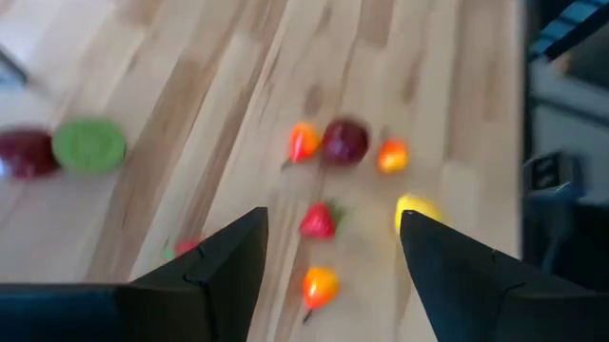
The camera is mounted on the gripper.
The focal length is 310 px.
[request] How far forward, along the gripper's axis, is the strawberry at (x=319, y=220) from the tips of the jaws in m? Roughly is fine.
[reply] 0.14 meters.
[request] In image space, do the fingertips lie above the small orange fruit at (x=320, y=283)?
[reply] Yes.
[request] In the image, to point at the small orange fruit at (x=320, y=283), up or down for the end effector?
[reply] Down.
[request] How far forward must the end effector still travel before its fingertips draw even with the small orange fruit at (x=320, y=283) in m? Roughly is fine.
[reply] 0.11 meters.
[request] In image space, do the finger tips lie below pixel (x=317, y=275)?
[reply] No.
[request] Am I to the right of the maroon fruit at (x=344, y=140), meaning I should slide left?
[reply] No.
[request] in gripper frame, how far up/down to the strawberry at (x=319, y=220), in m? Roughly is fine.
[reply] 0.08 meters down.
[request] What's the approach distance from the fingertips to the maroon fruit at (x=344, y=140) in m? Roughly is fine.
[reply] 0.18 meters.
